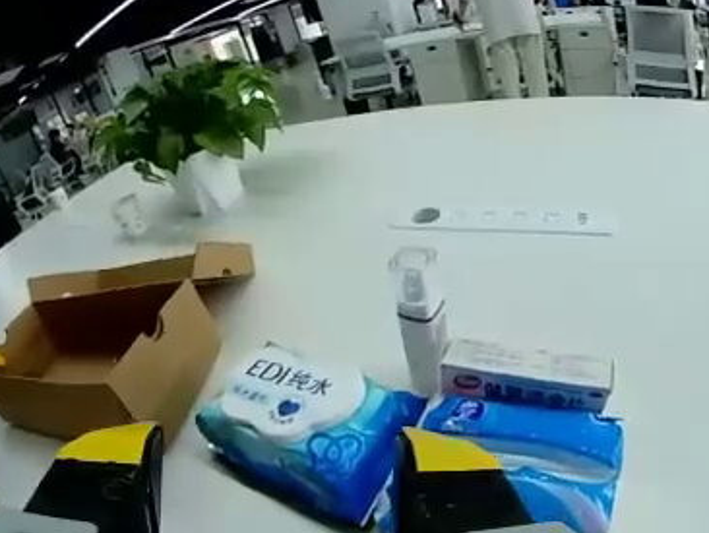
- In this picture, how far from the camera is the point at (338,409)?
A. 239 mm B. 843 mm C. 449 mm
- A. 239 mm
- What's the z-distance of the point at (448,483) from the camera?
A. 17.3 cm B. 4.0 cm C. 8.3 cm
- C. 8.3 cm
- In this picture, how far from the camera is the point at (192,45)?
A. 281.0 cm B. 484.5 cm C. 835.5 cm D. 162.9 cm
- B. 484.5 cm
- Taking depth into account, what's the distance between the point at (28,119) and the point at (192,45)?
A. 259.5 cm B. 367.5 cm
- A. 259.5 cm
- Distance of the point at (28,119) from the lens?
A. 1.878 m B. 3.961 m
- B. 3.961 m
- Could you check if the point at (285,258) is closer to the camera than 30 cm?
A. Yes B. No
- B. No
